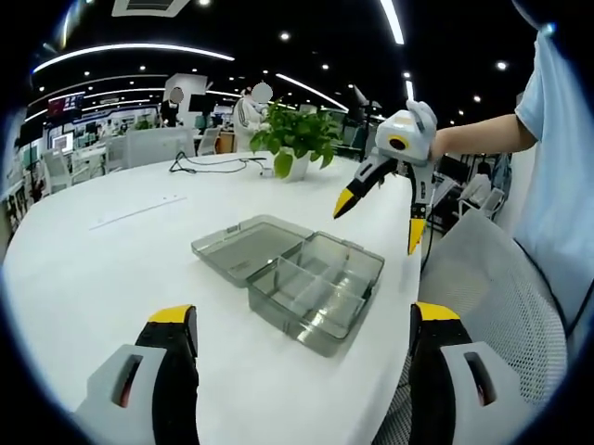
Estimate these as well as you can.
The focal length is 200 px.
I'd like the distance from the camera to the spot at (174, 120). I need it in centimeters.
about 273.9 cm

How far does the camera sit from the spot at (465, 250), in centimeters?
about 24.7 cm

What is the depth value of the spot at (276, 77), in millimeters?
about 4141 mm

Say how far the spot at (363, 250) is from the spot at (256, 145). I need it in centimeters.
about 54.2 cm

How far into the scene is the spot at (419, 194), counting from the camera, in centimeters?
about 22.9 cm

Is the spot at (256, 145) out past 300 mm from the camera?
yes

